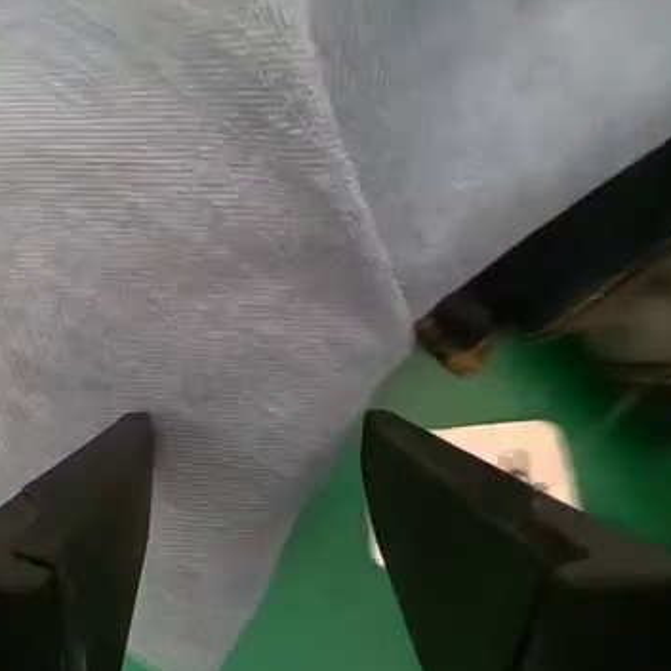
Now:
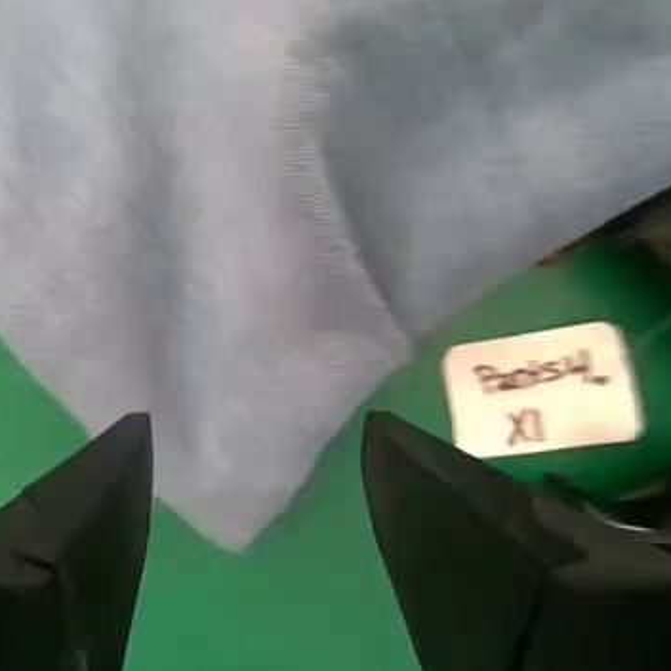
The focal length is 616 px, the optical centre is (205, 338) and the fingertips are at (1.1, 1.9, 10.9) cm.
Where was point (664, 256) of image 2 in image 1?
[601, 349]
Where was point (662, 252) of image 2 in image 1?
[599, 344]
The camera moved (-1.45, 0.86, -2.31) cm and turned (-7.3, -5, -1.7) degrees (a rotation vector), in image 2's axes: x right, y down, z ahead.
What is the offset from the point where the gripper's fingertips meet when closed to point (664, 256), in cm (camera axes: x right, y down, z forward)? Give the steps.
Same point in image 1: (601, 349)
Lens distortion: small
Without the rotation = (601, 349) rotated by (7.3, 5, 1.7) degrees = (685, 282)
Shift in y = 282 − 256 = 26 px
Pixels from centre = 282 − 338 = -56 px
Depth = (focal length × move down − pixels from centre × move ahead) ÷ shift = (616 × 0.86 − (-56) × (-2.31)) ÷ 26 = (529.76 − 129.36) ÷ 26 = 400.4 ÷ 26 = 15.4 cm
Right of the camera = (x − centre x) × depth ÷ focal length = (664 − 205) × 15.4 ÷ 616 = 11.5 cm
Down from the camera = (y − centre y) × depth ÷ focal length = (256 − 338) × 15.4 ÷ 616 = -2.0 cm
From the fingertips = (right, down, depth) − fingertips = (11.5, -2.0, 15.4) − (1.1, 1.9, 10.9) = (10.4, -3.9, 4.5) cm
If I closed now, would that point be between the fingertips? no
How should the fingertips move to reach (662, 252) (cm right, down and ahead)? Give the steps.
Same point in image 1: (599, 344)
Lens distortion: small
Without the rotation = (599, 344) rotated by (7.3, 5, 1.7) degrees = (683, 276)
Shift in y = 276 − 252 = 24 px
Pixels from centre = 276 − 338 = -62 px
Depth = (focal length × move down − pixels from centre × move ahead) ÷ shift = (616 × 0.86 − (-62) × (-2.31)) ÷ 24 = (529.76 − 143.22) ÷ 24 = 386.54 ÷ 24 = 16.1 cm
Right of the camera ≈ 12.1 cm
Down from the camera ≈ -2.3 cm
From the fingertips = (right, down, depth) − fingertips = (12.1, -2.3, 16.1) − (1.1, 1.9, 10.9) = (11.0, -4.2, 5.2) cm
If I closed now, would that point be between the fingertips? no
